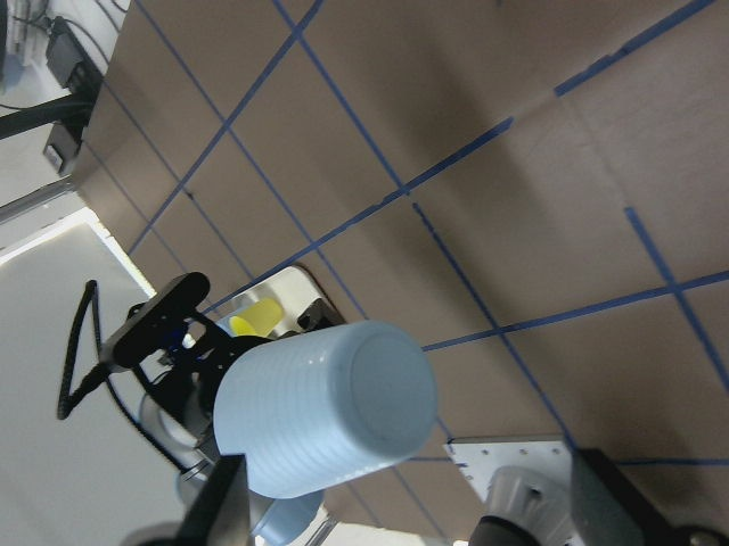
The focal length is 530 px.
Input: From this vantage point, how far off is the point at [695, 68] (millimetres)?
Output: Estimated at 439 mm.
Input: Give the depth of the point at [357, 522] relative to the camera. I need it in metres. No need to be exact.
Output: Depth: 1.45 m.
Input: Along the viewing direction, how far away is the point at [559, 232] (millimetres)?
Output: 600 mm from the camera.
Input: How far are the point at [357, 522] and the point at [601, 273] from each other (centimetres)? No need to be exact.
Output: It comes to 113 cm.
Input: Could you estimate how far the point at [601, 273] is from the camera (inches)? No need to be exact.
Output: The camera is 23 in from the point at [601, 273].
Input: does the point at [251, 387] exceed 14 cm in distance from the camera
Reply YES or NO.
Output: YES
